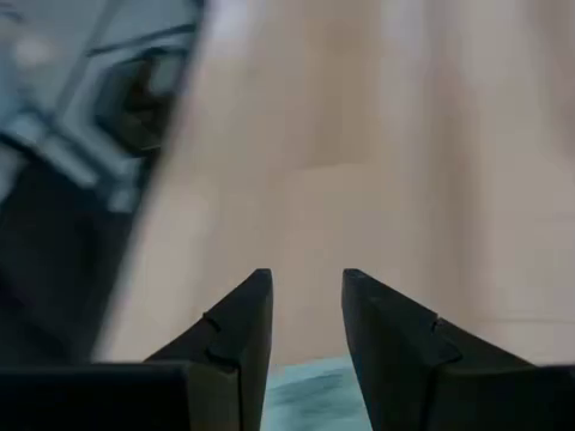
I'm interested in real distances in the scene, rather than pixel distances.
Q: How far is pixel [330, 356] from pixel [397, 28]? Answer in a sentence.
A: The distance of pixel [330, 356] from pixel [397, 28] is about 19.4 cm.
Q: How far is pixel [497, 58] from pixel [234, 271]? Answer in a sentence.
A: The distance of pixel [497, 58] from pixel [234, 271] is about 17.3 cm.
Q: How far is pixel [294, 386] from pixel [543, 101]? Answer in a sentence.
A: The distance of pixel [294, 386] from pixel [543, 101] is about 17.1 cm.
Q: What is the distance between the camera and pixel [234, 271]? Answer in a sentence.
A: The picture puts pixel [234, 271] at a depth of 19.6 cm.
